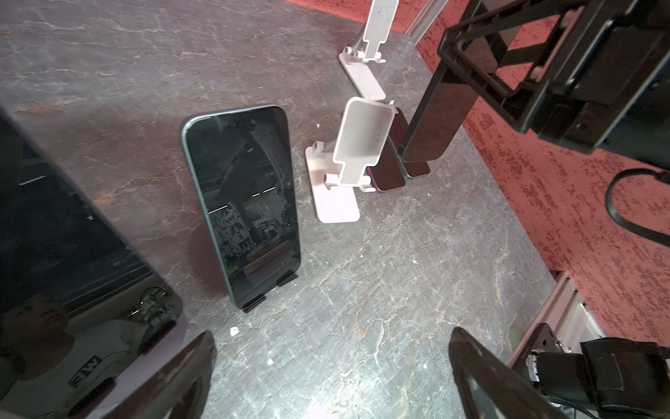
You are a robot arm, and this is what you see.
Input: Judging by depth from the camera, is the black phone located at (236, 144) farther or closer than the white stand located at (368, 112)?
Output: Closer.
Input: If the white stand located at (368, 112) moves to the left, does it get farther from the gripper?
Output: No.
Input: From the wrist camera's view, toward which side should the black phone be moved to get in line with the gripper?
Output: Right.
